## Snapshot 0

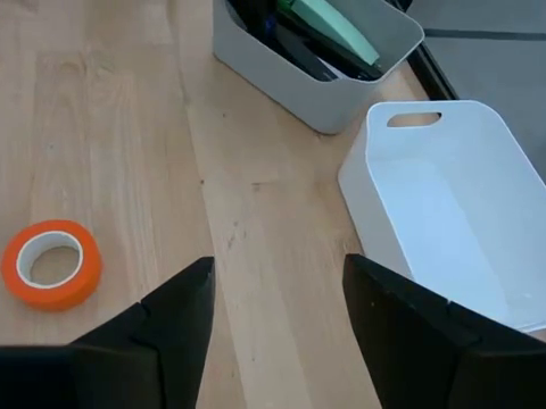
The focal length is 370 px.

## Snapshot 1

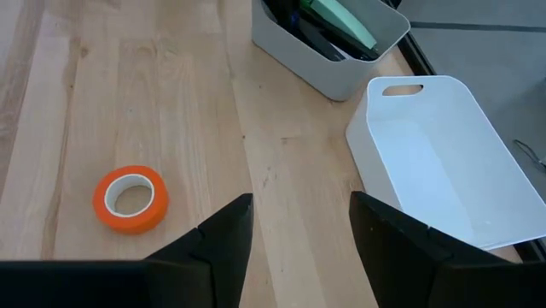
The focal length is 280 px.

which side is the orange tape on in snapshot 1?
left
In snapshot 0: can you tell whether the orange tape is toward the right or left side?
left
